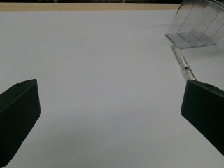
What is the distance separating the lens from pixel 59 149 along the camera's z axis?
0.162 m

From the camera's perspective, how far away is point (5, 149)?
0.060m

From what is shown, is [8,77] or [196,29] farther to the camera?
[196,29]

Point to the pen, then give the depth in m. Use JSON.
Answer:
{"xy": [183, 64], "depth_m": 0.299}

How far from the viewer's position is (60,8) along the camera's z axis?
0.420 metres

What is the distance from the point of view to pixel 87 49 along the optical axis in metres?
0.283

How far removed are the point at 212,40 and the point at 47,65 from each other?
1.230ft

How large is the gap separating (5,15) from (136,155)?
0.369 m

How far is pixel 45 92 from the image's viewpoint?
20.4cm

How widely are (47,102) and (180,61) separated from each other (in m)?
0.257

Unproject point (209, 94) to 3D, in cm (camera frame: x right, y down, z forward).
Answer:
(5.2, 0.5, 8.4)

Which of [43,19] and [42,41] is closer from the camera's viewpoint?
[42,41]

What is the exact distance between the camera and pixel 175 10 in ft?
1.657

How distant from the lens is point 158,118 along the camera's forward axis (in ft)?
0.711

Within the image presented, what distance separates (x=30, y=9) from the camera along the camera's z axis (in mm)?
387

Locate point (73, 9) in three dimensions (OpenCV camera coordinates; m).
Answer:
(-0.112, -0.214, 0.428)

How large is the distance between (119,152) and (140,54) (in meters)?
0.197
